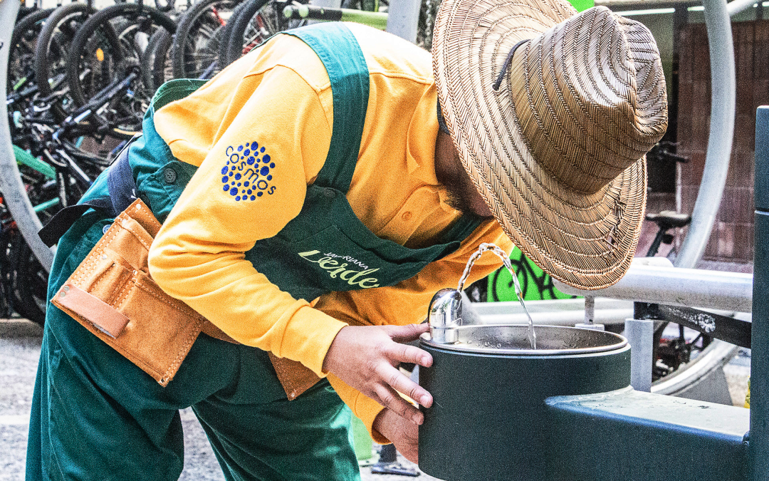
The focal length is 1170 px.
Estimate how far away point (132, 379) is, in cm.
168.2
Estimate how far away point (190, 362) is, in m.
1.734
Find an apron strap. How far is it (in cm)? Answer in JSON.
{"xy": [343, 96], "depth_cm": 149.0}
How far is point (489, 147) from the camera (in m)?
1.493
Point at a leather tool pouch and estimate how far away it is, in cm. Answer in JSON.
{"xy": [145, 306], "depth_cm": 167.1}
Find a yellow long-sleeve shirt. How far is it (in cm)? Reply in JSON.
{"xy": [297, 153], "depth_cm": 147.2}
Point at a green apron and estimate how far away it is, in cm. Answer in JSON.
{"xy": [325, 199], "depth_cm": 158.7}
